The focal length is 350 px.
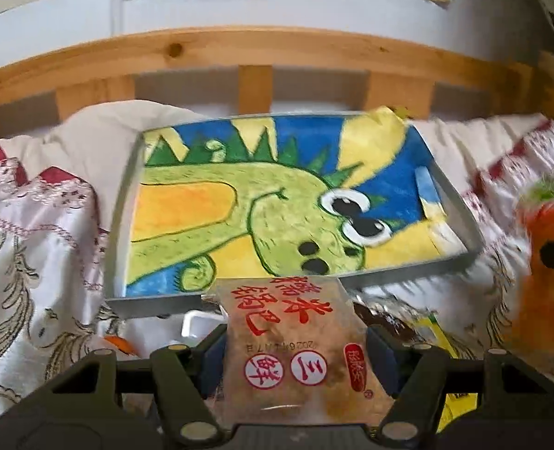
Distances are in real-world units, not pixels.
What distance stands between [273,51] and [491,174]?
1.087ft

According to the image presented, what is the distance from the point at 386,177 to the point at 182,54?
303mm

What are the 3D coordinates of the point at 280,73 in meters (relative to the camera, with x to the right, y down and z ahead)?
(0.002, -0.211, 0.444)

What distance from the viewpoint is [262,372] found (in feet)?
0.406

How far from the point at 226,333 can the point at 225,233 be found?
21.0cm

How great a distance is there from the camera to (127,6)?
15.24 inches

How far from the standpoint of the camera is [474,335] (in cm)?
25.7

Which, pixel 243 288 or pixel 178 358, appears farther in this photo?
pixel 243 288

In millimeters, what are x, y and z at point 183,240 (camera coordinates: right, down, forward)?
(-93, 15, 333)

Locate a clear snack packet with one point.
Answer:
(292, 321)

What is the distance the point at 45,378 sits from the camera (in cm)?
18.7

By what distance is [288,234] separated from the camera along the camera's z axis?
0.340 metres

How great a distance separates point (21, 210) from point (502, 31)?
808 millimetres

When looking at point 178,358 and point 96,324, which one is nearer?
point 178,358

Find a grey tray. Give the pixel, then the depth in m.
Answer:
[158,305], 0.263 m

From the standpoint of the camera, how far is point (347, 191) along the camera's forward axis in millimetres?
384

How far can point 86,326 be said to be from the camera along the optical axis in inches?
10.31

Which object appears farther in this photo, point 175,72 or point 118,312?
point 175,72

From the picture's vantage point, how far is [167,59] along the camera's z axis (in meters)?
0.392
